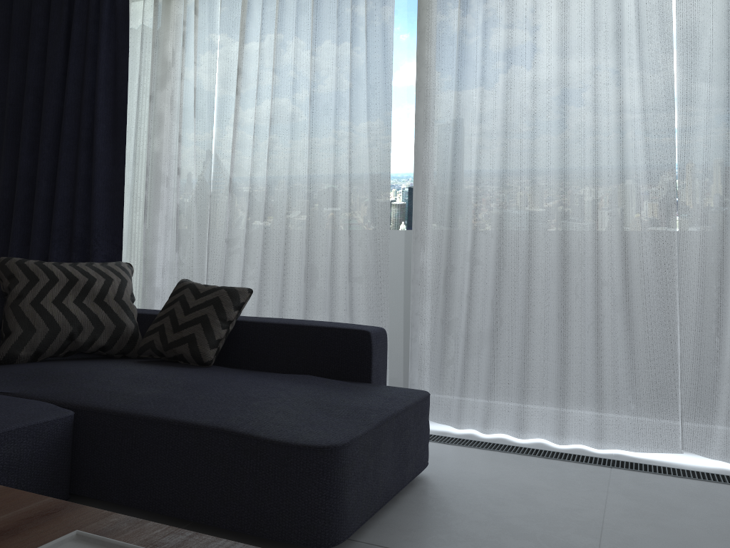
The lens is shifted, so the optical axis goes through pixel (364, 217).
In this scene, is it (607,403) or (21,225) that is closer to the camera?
(607,403)

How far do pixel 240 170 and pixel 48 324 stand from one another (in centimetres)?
133

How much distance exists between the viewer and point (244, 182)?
11.7 ft

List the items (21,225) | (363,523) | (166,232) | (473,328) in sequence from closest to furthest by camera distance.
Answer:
(363,523) → (473,328) → (166,232) → (21,225)

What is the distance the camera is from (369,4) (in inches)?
130

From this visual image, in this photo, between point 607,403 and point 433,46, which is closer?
point 607,403

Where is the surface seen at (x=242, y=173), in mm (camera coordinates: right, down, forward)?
(-689, -248, 3550)

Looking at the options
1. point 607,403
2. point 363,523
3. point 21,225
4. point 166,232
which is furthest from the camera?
point 21,225

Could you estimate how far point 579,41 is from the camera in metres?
2.86

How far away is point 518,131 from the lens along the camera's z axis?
2.91 metres

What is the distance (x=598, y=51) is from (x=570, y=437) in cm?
168

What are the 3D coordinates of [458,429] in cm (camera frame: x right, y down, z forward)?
(43, 99, 294)

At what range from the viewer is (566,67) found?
2794 mm

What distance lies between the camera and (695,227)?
259cm

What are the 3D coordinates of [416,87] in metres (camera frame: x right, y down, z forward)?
(0.27, -0.67, 3.26)

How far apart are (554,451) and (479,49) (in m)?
1.84

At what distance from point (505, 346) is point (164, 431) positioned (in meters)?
1.60

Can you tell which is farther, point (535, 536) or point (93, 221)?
point (93, 221)

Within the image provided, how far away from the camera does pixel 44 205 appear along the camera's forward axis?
4021 millimetres

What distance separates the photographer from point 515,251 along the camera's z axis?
9.44 feet

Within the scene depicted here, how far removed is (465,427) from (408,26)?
203 cm

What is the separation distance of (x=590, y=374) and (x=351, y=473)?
4.72 ft

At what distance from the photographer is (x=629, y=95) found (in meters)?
2.74
